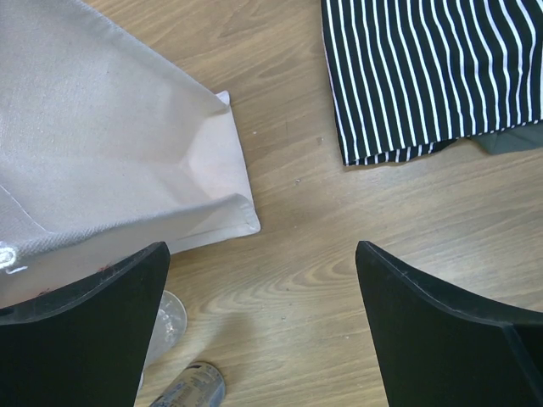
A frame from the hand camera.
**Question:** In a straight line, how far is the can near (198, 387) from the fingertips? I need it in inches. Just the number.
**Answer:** 9.3

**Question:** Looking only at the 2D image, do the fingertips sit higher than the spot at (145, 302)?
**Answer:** yes

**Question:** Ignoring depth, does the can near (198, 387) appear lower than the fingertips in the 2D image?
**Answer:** yes

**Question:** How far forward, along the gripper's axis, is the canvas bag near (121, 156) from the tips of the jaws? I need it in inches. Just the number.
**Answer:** 3.2

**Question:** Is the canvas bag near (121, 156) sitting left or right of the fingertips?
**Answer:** left

